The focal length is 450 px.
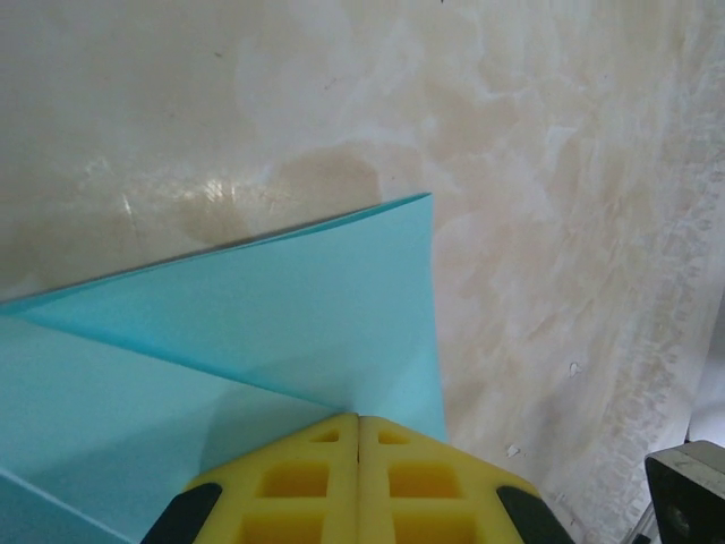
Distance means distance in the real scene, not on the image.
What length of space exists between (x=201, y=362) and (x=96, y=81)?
40 millimetres

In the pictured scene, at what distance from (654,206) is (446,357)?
0.177 metres

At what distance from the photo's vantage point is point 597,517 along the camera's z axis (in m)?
0.284

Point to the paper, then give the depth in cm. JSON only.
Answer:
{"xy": [295, 306], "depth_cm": 7.7}

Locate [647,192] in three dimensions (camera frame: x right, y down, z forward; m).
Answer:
(0.140, -0.040, 0.211)

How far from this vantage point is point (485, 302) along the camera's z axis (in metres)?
0.124

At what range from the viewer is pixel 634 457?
0.333 m

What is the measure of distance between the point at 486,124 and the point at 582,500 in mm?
238

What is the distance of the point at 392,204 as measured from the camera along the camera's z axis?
90 mm

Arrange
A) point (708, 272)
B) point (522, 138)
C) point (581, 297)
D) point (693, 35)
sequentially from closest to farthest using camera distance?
point (522, 138)
point (581, 297)
point (693, 35)
point (708, 272)

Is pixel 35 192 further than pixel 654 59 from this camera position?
No

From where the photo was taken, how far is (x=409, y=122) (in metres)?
0.088

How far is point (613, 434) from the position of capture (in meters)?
0.267

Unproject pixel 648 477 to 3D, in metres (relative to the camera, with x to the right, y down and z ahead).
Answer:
(0.109, 0.075, 0.163)

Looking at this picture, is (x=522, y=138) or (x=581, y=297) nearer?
(x=522, y=138)

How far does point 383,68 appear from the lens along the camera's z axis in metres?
0.081

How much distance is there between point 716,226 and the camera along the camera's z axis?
0.373 meters

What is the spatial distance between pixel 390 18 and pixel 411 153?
0.97 inches
